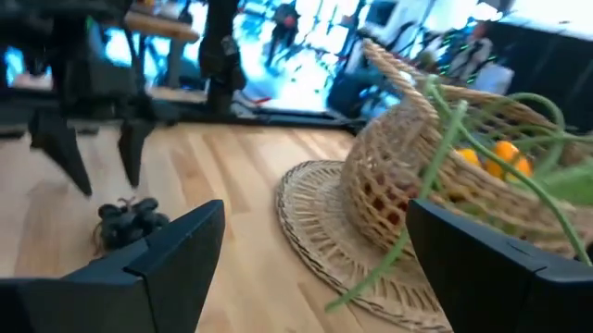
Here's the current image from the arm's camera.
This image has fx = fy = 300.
| remaining stroke from the fingertips to the grapes | 16.9 centimeters |
| left/right shift for the basket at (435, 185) | 13.5 centimeters to the right |
| the grapes lateral displacement relative to the gripper | 18.0 centimeters to the left |
| gripper-frame vertical shift to the grapes | 10.1 centimeters down |
| measured depth of the basket | 31.8 centimeters |
